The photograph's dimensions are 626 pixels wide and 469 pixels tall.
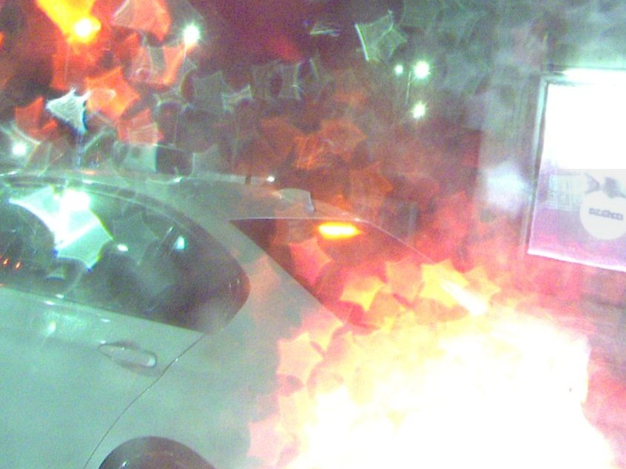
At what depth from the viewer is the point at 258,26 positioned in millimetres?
28345

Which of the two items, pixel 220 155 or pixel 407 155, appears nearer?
pixel 407 155

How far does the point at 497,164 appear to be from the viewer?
440 inches

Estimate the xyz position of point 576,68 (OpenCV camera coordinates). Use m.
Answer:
(3.64, -2.21, 9.90)

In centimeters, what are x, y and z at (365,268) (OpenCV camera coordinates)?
(22, 13, 299)

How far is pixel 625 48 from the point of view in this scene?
401 inches

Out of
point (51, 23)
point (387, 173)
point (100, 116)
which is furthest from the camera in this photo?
point (51, 23)

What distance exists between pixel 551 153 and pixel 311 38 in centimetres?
1918

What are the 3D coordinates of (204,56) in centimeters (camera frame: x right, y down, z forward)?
(-1116, -1773, 7439)

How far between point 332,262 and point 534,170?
847 cm

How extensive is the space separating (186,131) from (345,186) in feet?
188

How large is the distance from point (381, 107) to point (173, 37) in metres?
42.1

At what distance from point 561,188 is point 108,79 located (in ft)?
24.8

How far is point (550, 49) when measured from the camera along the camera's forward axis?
10674 mm

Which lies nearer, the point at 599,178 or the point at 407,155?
the point at 599,178

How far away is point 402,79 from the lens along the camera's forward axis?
3716cm

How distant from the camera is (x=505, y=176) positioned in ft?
36.4

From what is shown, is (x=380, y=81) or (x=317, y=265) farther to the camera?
(x=380, y=81)

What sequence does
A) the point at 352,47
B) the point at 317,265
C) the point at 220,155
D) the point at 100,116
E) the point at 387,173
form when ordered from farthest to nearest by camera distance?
the point at 220,155 → the point at 352,47 → the point at 387,173 → the point at 100,116 → the point at 317,265

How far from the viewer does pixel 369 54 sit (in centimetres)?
3692

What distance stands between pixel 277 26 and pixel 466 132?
15.6m

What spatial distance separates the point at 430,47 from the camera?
36061 mm

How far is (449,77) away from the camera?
117 ft
